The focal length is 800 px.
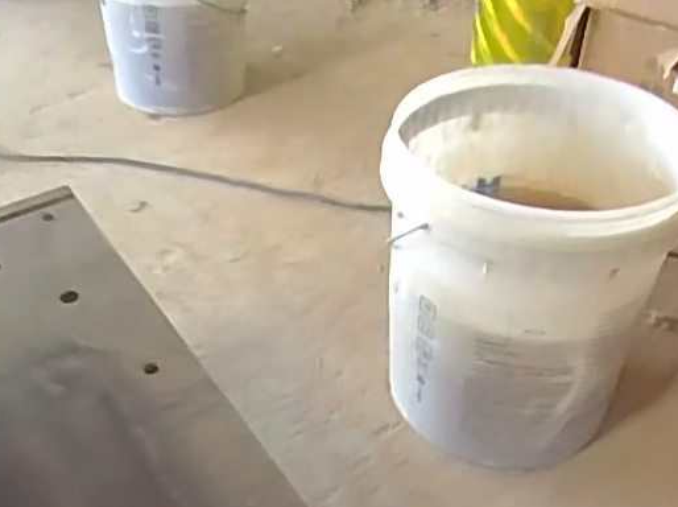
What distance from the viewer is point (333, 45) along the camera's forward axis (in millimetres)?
2007

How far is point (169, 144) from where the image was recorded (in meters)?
1.58

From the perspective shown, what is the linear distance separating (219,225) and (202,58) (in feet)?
1.51

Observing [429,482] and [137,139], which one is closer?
[429,482]

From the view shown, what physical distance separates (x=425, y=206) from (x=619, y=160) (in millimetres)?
329

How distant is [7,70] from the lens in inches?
72.65

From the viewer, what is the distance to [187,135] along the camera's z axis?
1617 millimetres

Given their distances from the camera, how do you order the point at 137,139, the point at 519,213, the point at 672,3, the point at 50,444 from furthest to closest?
the point at 137,139
the point at 672,3
the point at 519,213
the point at 50,444

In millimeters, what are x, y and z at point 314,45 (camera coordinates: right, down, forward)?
(-61, -521, 2019)

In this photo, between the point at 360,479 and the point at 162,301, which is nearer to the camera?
the point at 360,479

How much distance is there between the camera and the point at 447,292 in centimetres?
81.4

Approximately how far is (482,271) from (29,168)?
1051mm

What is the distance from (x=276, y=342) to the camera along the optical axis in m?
1.08

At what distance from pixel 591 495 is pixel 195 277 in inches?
25.46

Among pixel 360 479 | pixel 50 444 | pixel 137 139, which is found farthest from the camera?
pixel 137 139

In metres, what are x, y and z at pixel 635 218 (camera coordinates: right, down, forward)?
(0.259, -0.031, 0.712)

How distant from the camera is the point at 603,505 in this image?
0.90 m

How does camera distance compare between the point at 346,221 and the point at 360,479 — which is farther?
the point at 346,221

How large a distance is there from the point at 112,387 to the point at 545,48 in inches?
46.80

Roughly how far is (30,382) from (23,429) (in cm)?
5.0

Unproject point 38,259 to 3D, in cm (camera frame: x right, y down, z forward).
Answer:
(-26.8, 0.5, 70.8)

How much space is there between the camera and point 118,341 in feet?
2.06

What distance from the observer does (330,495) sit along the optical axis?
89.3 centimetres
